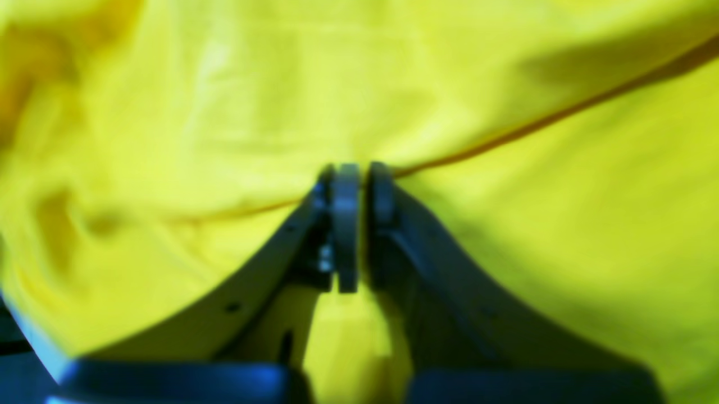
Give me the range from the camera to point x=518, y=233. approximately 0.117 meters
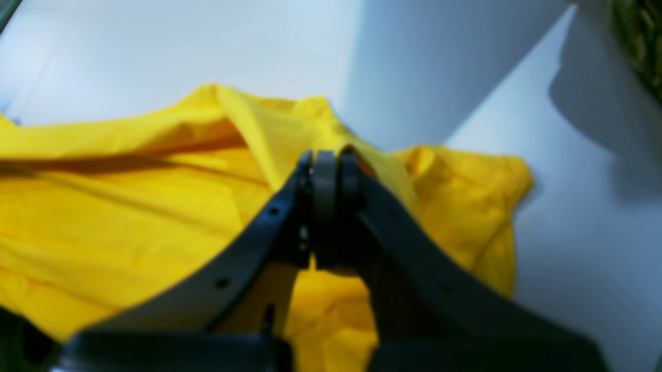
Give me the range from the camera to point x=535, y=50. approximately 0.237 meters
